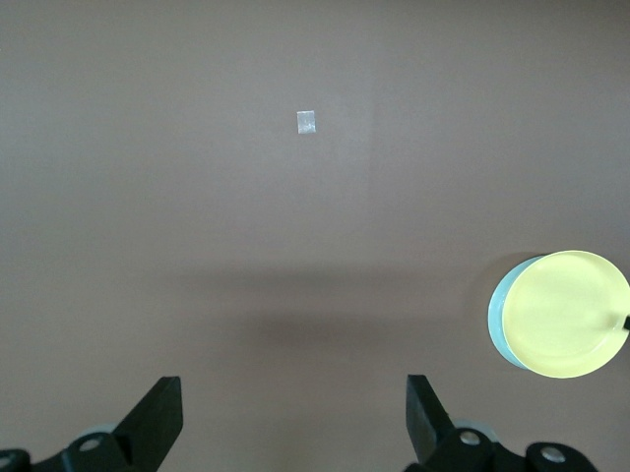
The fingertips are thirty-nine centimetres off the table.
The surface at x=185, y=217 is zero centimetres above the table.
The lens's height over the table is fifty-four centimetres.
